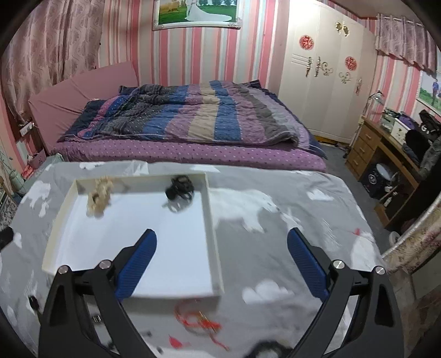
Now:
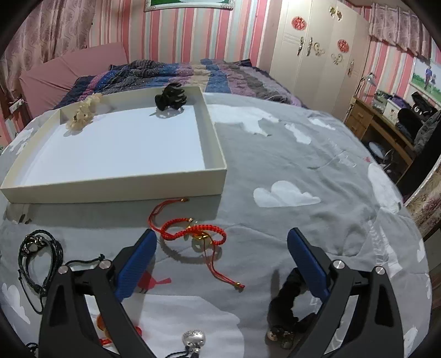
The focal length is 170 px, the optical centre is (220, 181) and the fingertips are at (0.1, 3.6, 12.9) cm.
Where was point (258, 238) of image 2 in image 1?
[242, 325]
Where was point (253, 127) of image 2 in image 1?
[252, 222]
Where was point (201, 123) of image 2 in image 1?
[207, 228]
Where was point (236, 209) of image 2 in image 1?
[230, 306]
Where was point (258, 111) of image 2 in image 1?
[259, 196]
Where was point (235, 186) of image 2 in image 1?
[232, 288]
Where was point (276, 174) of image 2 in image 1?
[264, 275]
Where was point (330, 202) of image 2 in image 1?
[301, 293]
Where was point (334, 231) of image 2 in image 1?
[296, 316]
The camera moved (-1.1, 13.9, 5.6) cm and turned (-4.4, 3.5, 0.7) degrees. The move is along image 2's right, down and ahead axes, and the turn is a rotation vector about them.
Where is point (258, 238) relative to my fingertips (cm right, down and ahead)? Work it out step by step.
Same point in image 1: (242, 325)
Lens distortion: too large to triangulate
Depth: about 13.7 cm
Right of the camera: about 3.2 cm
Down from the camera: about 4.9 cm
From the fingertips = (right, down, depth) - fingertips = (3.2, 4.9, 13.7) - (0.1, 3.6, 12.9) = (3.1, 1.3, 0.8) cm
Would the fingertips close on that exact spot? maybe
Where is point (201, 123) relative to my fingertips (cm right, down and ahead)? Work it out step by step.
Same point in image 1: (207, 228)
Lens distortion: small
Corrected for the turn = (207, 228) rotated by (4.4, -3.5, -0.7) degrees = (197, 215)
Disparity in y = 215 - 123 = 92 px
Pixels from centre = 215 - 181 = 34 px
Depth = (focal length * move down - pixels from centre * move ahead) / disparity = (170 * 13.9 - 34 * 5.6) / 92 = (2363 - 190.4) / 92 = 2172.6 / 92 = 23.6 cm
Right of the camera: about -2.8 cm
Down from the camera: about -8.3 cm
From the fingertips = (right, down, depth) - fingertips = (-2.8, -8.3, 23.6) - (0.1, 3.6, 12.9) = (-2.9, -11.9, 10.7) cm
Would the fingertips close on that exact spot? no
